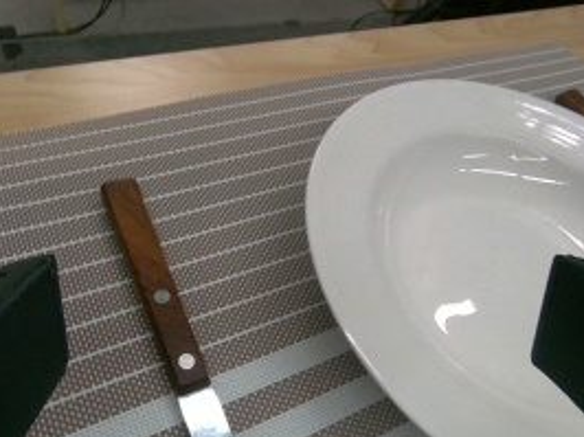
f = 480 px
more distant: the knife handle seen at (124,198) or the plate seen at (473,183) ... plate
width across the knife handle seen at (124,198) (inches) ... 0.5
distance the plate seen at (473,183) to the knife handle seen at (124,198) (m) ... 0.178
